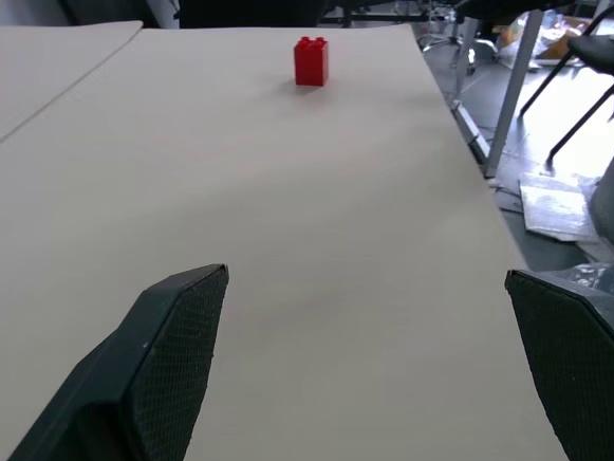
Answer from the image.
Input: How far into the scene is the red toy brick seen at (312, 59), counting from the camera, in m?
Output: The red toy brick seen at (312, 59) appears at a camera distance of 0.462 meters.
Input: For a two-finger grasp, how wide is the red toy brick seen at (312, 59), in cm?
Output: The span of the red toy brick seen at (312, 59) from edge to edge is 3.7 centimeters.
